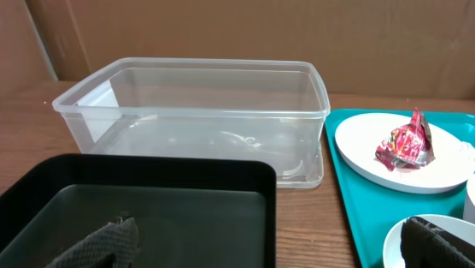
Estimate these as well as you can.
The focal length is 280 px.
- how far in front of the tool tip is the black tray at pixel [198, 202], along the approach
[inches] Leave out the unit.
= 7.0
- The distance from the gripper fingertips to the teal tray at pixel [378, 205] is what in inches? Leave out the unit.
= 10.5
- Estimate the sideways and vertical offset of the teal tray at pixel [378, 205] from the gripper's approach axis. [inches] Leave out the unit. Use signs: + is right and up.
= 5.0, -5.9
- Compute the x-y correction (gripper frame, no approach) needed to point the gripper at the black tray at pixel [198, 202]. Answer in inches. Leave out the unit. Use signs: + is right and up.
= -3.2, -5.7
